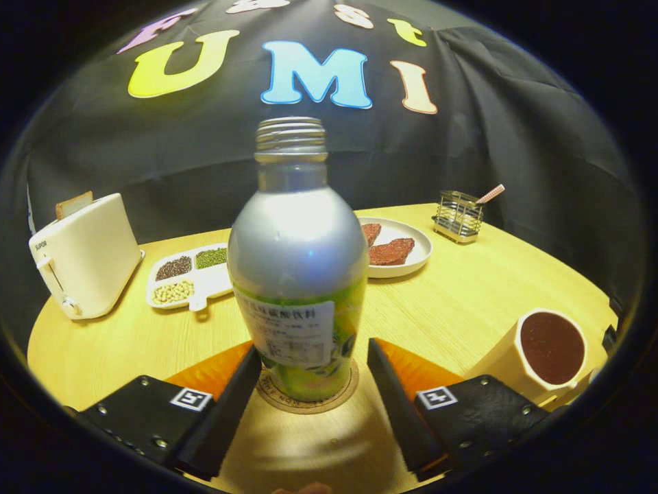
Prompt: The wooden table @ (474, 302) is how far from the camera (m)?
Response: 0.234

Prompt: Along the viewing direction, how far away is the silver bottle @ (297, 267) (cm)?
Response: 7.3

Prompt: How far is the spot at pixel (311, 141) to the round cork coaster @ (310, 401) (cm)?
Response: 17.4

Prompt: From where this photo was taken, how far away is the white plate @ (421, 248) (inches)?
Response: 13.6

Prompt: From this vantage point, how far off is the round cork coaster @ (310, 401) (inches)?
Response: 4.7

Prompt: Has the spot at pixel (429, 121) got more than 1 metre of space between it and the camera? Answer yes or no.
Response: no

